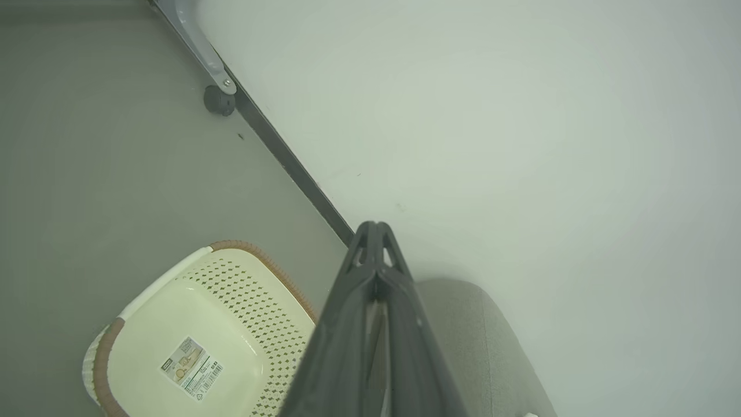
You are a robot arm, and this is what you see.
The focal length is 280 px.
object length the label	3.2 inches
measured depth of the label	16.7 inches
